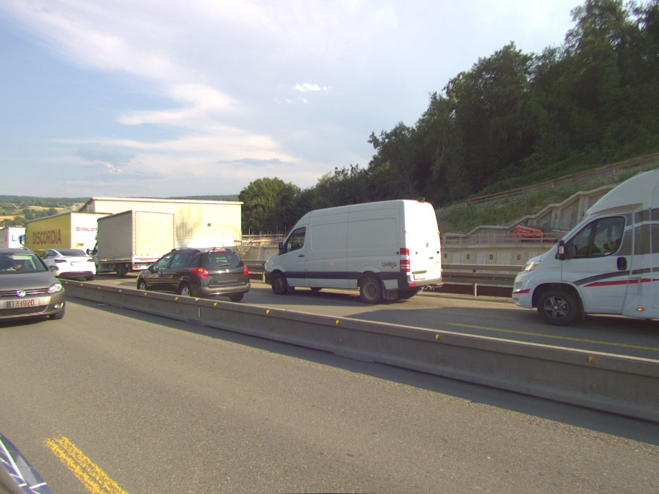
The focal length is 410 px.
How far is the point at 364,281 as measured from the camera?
1148 cm

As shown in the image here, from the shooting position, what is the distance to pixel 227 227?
246 ft

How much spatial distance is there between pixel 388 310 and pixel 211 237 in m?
66.8

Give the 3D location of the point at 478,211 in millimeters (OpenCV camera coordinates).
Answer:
(20409, -4722, 56072)

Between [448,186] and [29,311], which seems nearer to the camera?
[29,311]

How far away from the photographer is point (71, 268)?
18.8m

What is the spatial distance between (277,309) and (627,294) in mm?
7154

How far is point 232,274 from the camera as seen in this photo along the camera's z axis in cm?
1035

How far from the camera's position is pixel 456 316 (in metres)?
8.85

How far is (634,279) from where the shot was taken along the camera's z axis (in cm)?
685

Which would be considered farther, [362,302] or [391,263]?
[362,302]

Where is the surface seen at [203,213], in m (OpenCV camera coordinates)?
(-21.81, -5.64, 71.37)

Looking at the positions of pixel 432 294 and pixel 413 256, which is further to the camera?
pixel 432 294

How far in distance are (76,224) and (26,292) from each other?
68.1 ft

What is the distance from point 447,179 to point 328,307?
72.1 meters

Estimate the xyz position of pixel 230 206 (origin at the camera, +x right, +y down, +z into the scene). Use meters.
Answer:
(-18.07, -7.25, 74.94)

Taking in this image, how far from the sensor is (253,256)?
241ft

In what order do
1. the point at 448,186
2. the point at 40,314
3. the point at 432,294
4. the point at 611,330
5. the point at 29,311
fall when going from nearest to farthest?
1. the point at 611,330
2. the point at 29,311
3. the point at 40,314
4. the point at 432,294
5. the point at 448,186

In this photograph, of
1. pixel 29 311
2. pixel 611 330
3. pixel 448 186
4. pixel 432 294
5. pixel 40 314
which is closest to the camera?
pixel 611 330

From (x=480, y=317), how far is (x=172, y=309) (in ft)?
21.6

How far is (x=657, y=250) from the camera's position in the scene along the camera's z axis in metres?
6.59

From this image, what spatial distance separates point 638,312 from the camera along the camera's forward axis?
6.78 meters

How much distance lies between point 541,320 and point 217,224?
229ft
